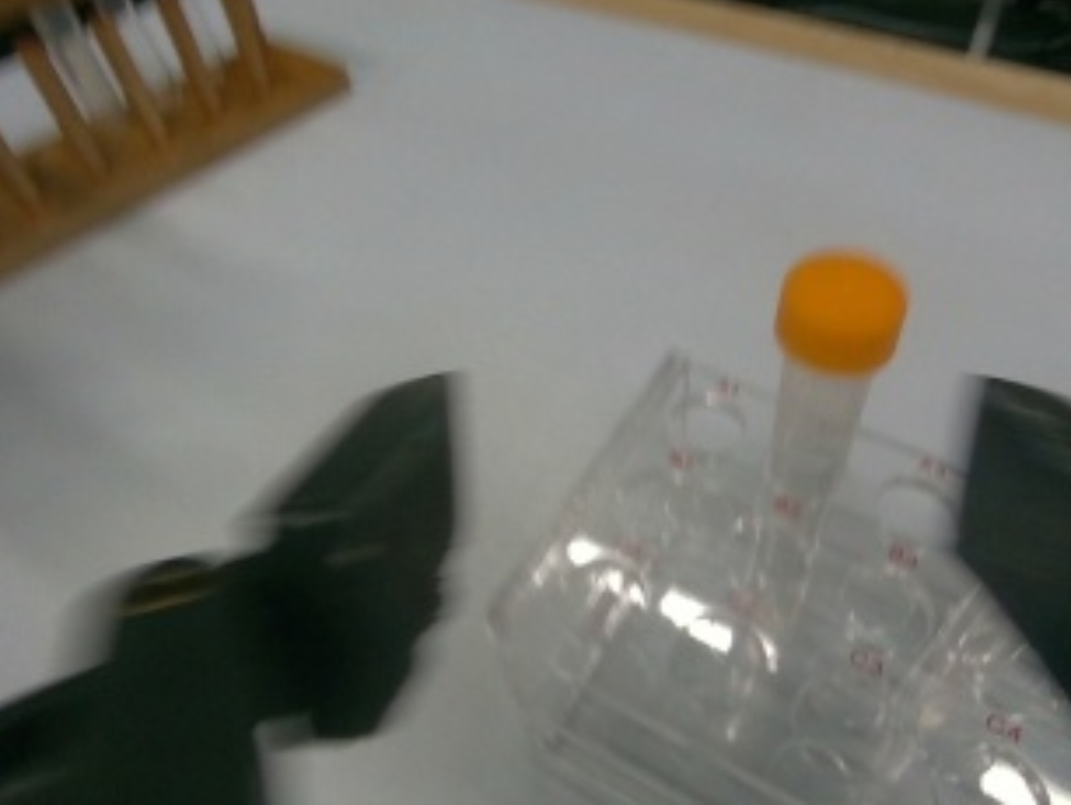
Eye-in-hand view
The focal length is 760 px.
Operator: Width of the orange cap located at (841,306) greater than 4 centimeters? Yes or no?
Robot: No.
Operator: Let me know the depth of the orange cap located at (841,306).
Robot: Approx. 4.8 inches.
